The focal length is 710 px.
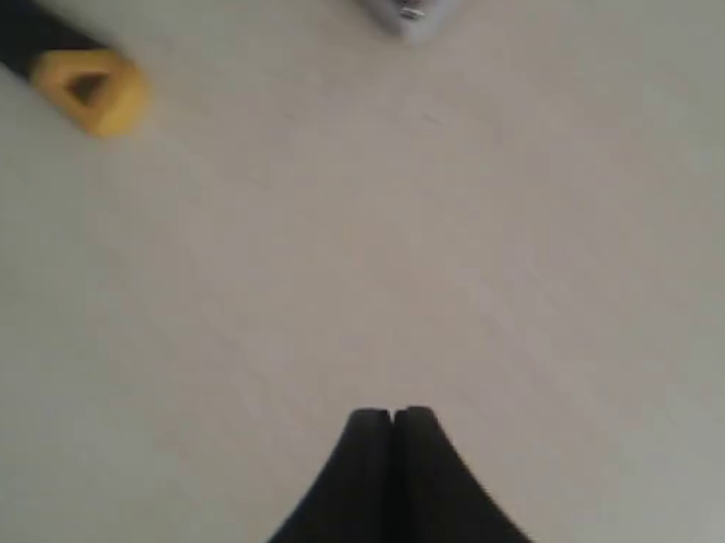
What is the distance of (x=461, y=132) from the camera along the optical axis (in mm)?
316

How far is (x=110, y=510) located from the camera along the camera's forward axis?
1.036ft

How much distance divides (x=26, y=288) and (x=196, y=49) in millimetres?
126

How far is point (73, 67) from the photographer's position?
284 millimetres

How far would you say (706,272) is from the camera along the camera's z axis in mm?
319

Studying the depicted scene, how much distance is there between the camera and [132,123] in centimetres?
30.7

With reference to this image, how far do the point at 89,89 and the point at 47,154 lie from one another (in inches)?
1.55

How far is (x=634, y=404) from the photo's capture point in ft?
1.04

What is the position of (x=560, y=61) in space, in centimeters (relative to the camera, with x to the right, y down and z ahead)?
(8.8, -9.4, 31.7)

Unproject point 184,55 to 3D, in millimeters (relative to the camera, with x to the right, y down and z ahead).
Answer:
(-77, -93, 312)

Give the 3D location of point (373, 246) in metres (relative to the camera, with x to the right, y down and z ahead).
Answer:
(0.005, -0.011, 0.315)

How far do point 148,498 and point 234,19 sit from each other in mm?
211

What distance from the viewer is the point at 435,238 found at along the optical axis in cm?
31.6

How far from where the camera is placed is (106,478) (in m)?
0.32

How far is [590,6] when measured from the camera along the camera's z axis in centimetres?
31.1

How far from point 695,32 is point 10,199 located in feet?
1.01

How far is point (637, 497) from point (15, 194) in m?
0.30

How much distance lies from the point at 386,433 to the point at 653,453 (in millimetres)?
253
